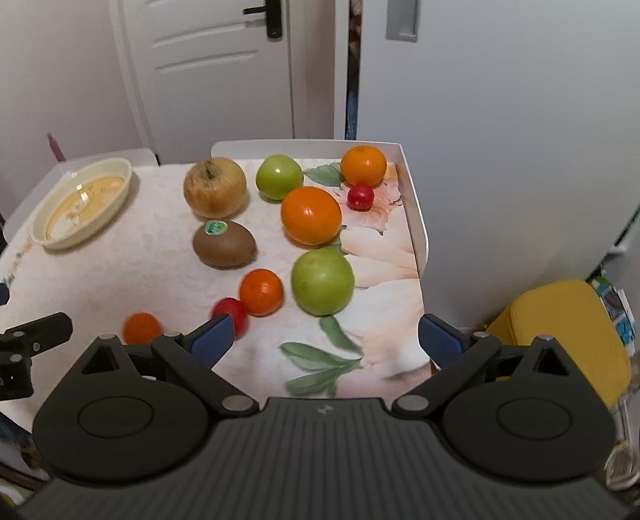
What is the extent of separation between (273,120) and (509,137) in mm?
1037

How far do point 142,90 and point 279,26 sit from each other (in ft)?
2.37

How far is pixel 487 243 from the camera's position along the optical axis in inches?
24.94

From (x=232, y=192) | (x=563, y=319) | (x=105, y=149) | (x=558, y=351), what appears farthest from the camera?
(x=105, y=149)

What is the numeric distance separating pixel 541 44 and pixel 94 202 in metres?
0.75

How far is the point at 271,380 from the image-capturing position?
208 millimetres

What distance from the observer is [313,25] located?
912 millimetres

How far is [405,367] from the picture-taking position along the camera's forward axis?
0.699ft

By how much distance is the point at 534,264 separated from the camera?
0.69 meters

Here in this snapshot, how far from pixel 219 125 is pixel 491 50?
1213 mm

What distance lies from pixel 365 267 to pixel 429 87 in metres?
0.30

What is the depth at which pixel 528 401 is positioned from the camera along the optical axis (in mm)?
48

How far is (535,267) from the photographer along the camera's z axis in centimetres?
69.8

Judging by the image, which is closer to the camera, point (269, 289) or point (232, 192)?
point (269, 289)

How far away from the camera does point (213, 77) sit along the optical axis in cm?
107.1

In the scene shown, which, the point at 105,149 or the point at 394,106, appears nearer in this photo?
the point at 394,106

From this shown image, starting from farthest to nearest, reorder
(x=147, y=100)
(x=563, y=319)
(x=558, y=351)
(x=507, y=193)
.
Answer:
(x=147, y=100)
(x=563, y=319)
(x=507, y=193)
(x=558, y=351)

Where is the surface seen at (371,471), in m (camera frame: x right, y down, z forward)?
(0.008, 0.037, 0.038)

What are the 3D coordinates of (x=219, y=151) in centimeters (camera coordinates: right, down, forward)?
(-15.2, -13.7, 40.2)

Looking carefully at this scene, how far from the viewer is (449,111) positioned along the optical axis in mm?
411

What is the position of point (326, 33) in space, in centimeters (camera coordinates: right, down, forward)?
(0.9, -81.5, 93.5)

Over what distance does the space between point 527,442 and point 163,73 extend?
1.49m

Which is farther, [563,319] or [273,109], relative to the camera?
[273,109]
